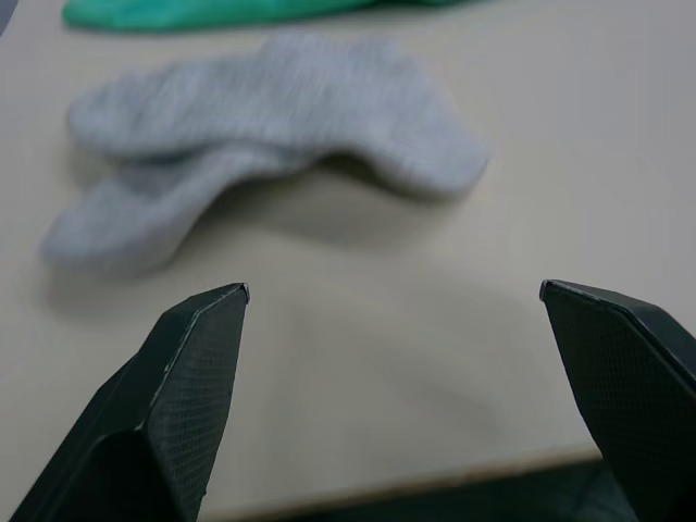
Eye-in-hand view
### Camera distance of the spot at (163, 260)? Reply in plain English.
It's about 0.152m away.

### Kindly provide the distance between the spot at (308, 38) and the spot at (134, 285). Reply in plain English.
They're about 0.151m apart.

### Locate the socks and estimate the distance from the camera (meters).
(271, 141), 0.159m

